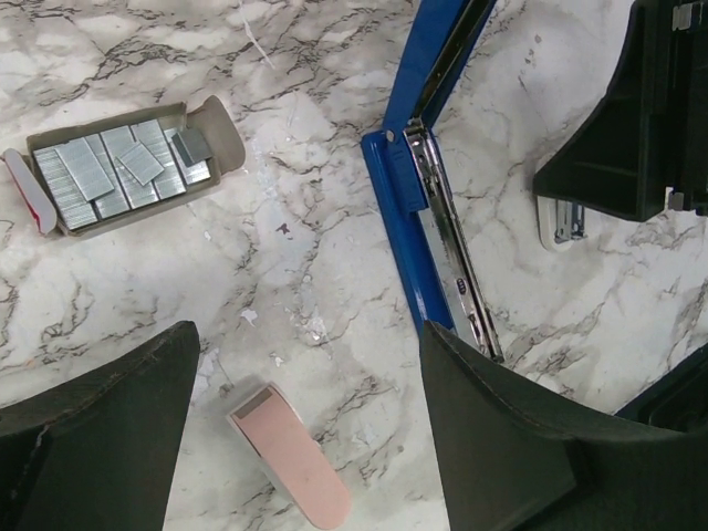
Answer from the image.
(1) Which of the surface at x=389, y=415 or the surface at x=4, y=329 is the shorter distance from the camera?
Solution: The surface at x=4, y=329
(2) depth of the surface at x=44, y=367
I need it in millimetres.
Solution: Around 192 mm
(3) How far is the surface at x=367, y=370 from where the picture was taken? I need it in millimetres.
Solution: Around 264 mm
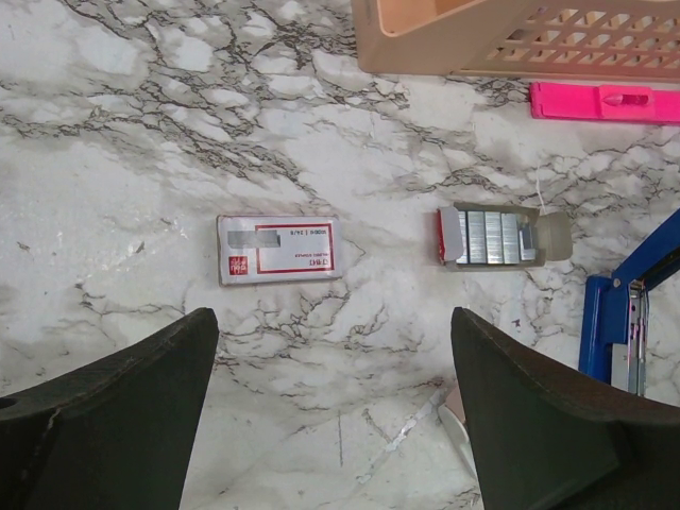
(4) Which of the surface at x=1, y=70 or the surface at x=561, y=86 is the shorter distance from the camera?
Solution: The surface at x=1, y=70
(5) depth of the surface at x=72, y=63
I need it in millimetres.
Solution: Around 255 mm
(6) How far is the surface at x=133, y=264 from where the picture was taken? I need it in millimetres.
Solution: Around 251 mm
